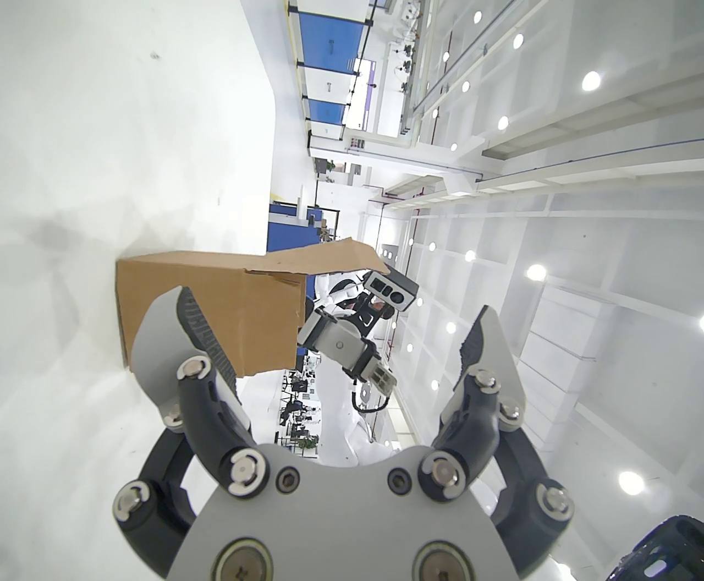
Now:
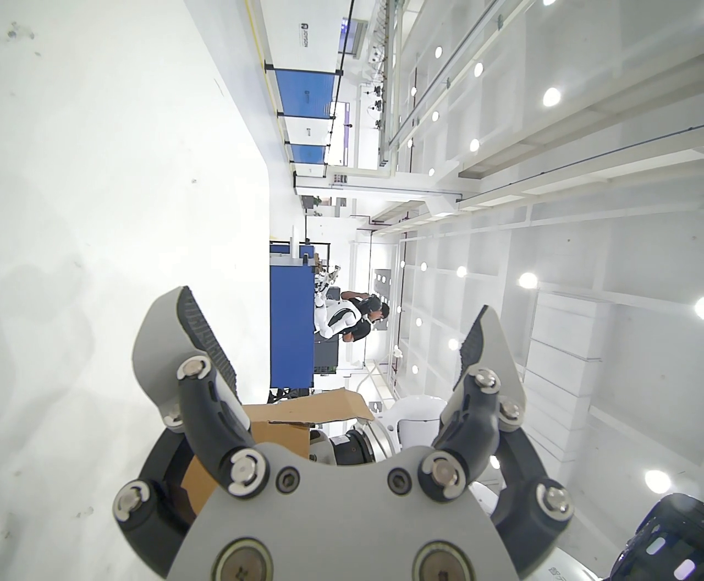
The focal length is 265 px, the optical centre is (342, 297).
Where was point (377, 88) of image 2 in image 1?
[408, 47]
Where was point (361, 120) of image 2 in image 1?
[386, 81]
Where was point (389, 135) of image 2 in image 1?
[415, 101]
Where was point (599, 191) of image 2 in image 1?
[625, 188]
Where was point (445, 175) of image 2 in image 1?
[468, 151]
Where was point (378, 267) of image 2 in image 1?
[386, 242]
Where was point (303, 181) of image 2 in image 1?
[318, 142]
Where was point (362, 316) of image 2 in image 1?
[363, 289]
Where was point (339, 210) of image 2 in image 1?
[352, 178]
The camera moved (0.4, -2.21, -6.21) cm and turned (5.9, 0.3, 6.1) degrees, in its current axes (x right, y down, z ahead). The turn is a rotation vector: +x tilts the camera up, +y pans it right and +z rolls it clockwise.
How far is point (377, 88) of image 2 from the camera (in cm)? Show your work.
Same point in image 1: (408, 47)
Lens distortion: too large to triangulate
Estimated depth: about 587.3 cm
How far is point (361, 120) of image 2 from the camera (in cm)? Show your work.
Same point in image 1: (386, 81)
Lens distortion: too large to triangulate
Estimated depth: about 612.4 cm
